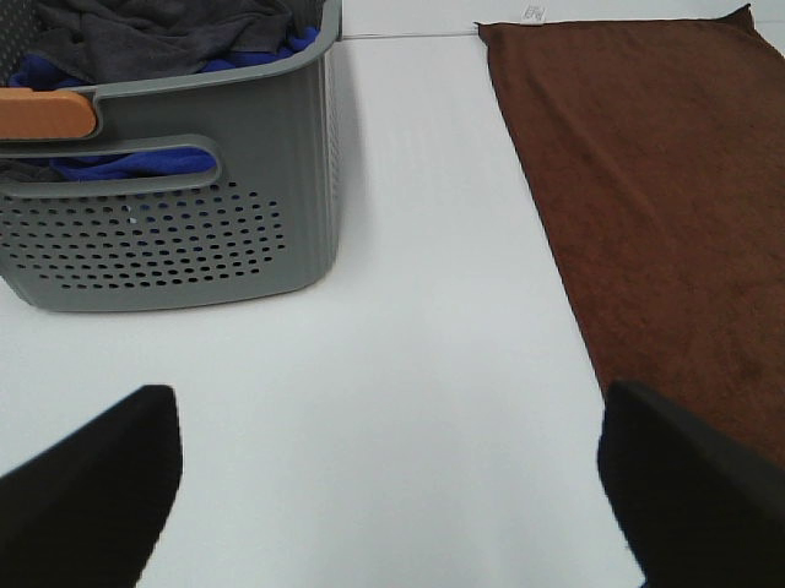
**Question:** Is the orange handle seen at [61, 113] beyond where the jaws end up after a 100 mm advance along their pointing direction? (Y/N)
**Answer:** Y

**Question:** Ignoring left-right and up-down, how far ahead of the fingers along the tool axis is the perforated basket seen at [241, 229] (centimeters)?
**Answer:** Approximately 26.7 cm

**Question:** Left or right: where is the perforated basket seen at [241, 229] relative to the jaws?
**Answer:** Left

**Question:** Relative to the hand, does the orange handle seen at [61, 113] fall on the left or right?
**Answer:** Left

